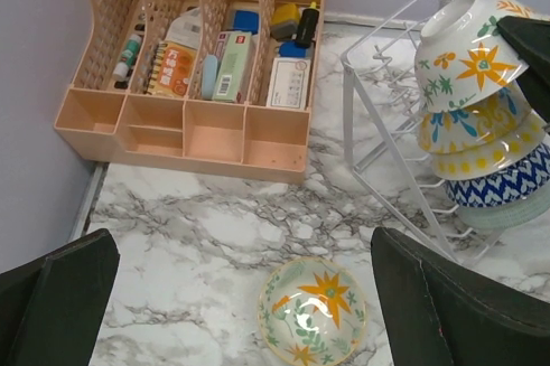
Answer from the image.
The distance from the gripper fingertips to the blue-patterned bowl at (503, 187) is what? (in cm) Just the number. 38.5
